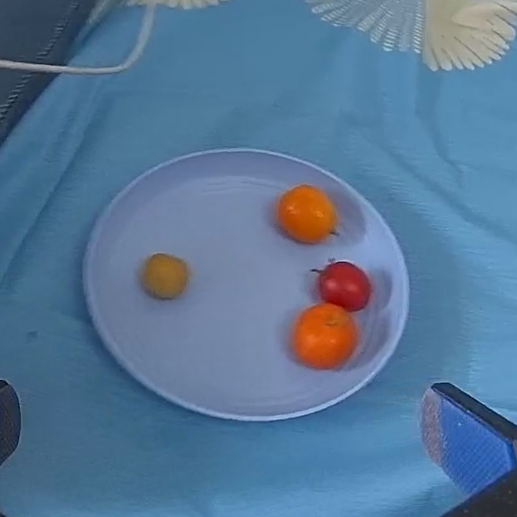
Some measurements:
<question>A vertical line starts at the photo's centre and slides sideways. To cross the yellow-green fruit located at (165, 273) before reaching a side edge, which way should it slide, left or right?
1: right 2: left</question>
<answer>2</answer>
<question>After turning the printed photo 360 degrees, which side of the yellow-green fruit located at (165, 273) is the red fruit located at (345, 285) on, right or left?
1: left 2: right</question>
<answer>2</answer>
